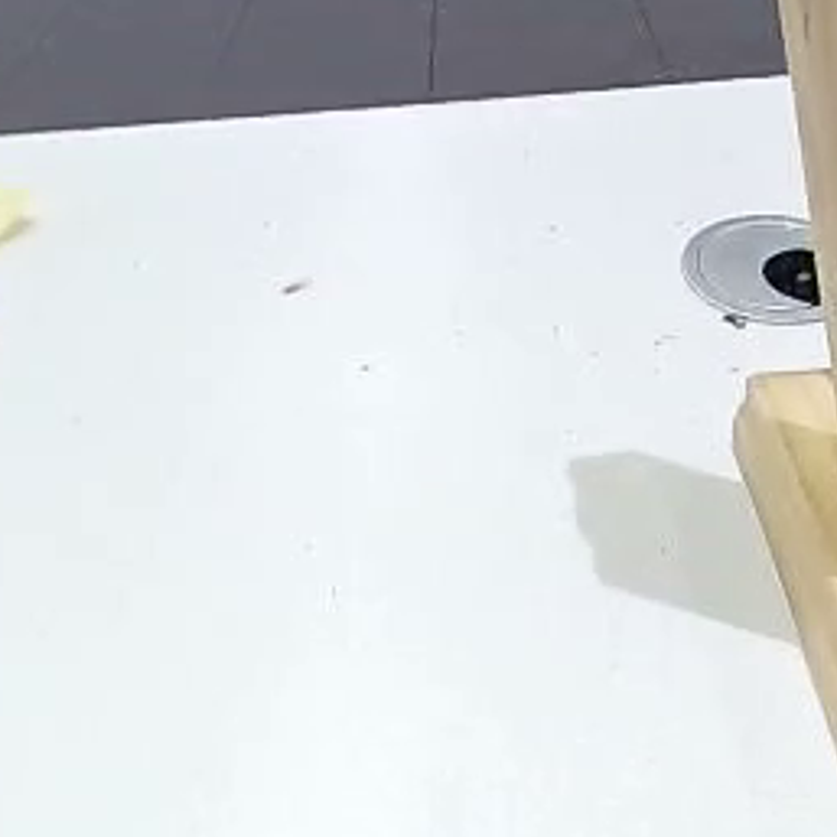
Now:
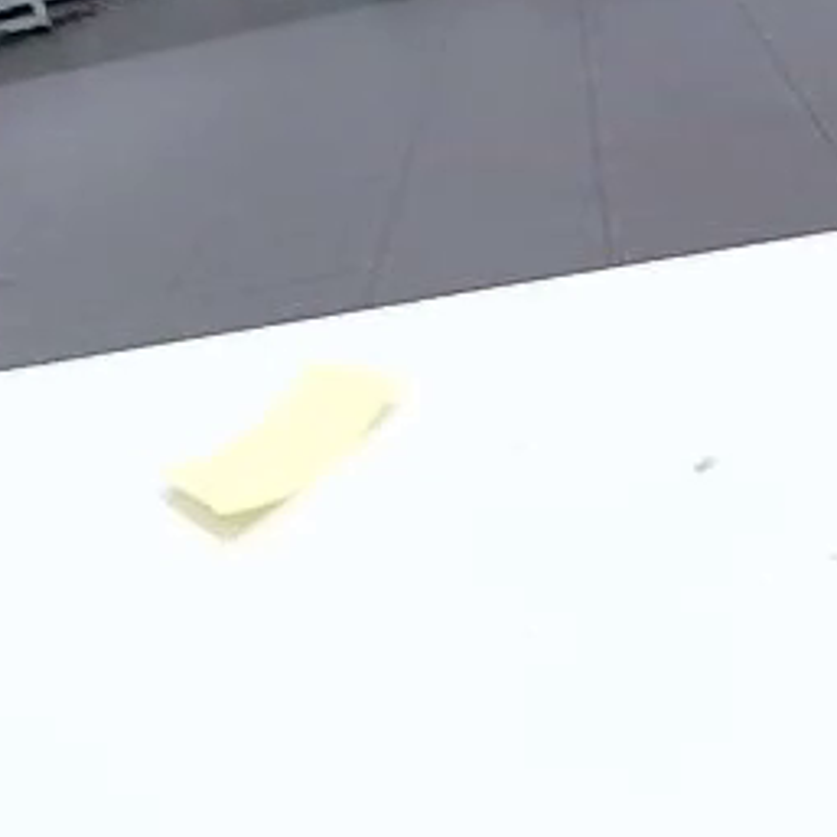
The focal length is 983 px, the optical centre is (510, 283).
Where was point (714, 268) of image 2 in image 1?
[378, 121]
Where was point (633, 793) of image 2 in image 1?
[111, 540]
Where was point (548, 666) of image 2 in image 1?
[83, 444]
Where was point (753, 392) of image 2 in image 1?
[361, 230]
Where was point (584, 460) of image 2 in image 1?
[188, 279]
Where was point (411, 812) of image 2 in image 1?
out of view
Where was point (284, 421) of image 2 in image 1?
out of view
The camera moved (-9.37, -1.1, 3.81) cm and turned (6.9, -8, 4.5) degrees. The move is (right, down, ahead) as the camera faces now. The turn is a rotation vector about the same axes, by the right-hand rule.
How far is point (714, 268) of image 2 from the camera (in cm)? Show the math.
In image 1: (378, 121)
Lens distortion: small
Corrected for the turn = (378, 121) rotated by (-6.9, 8, -4.5) degrees = (509, 247)
Parallax in x = 509 − 714 = -205 px
Pixels from centre = 509 − 510 = -1 px
Depth = (focal length × move right − pixels from centre × move ahead) ÷ parallax = (983 × (-9.37) − (-1) × 3.81) ÷ (-205) = (-9210.71 − (-3.81)) ÷ (-205) = -9206.9 ÷ (-205) = 44.9 cm
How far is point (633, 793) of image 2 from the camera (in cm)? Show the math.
In image 1: (111, 540)
Lens distortion: small
Corrected for the turn = (111, 540) rotated by (-6.9, 8, -4.5) degrees = (276, 682)
Parallax in x = 276 − 633 = -357 px
Pixels from centre = 276 − 510 = -234 px
Depth = (focal length × move right − pixels from centre × move ahead) ÷ parallax = (983 × (-9.37) − (-234) × 3.81) ÷ (-357) = (-9210.71 − (-891.54)) ÷ (-357) = -8319.17 ÷ (-357) = 23.3 cm
